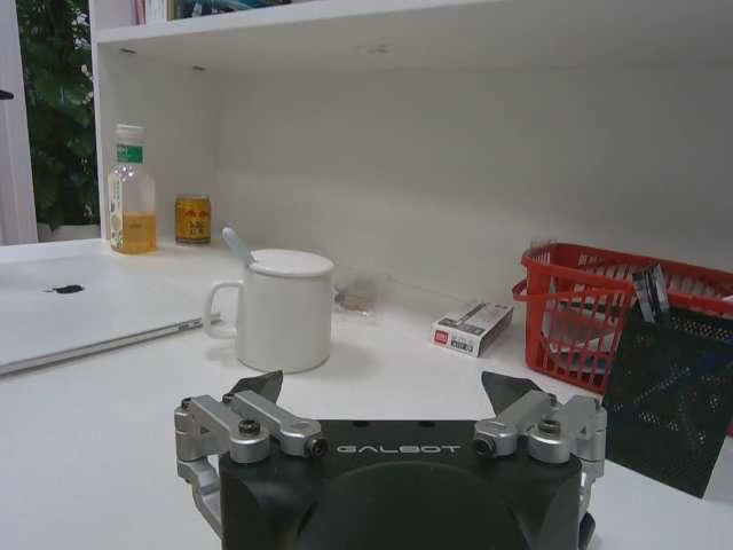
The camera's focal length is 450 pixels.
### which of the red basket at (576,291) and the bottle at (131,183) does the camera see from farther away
the bottle

